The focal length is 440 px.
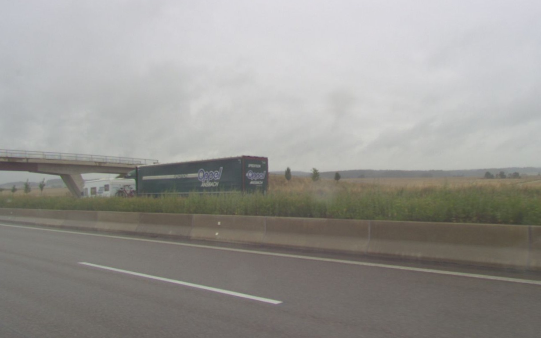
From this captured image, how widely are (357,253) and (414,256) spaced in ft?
4.82

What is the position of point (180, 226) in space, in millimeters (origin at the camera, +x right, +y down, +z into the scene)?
(-3203, 2019, 15674)

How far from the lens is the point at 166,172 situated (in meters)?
36.4

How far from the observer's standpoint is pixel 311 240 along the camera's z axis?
1172 centimetres

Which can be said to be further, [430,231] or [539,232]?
[430,231]

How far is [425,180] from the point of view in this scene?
114ft

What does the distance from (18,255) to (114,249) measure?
2329mm

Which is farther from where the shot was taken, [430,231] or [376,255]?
[376,255]

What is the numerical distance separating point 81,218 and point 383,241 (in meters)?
16.0

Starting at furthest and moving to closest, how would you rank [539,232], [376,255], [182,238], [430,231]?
[182,238] > [376,255] > [430,231] > [539,232]

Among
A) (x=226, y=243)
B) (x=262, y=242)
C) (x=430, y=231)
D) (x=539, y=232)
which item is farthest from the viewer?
(x=226, y=243)

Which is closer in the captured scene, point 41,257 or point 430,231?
point 430,231

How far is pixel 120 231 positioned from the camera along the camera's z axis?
18.4 meters

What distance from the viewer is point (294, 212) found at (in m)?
12.8

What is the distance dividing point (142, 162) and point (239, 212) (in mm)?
70070

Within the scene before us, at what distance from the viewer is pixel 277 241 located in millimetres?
12419

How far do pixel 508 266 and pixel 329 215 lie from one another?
15.4 ft

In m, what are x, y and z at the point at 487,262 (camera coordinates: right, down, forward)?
(4.36, 1.82, 8.60)

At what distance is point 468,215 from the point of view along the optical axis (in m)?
9.73

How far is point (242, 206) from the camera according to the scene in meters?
14.1

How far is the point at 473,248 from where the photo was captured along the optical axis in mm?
8921

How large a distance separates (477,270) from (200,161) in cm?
2657

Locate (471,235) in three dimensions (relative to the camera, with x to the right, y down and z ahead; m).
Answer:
(4.22, 1.35, 9.01)
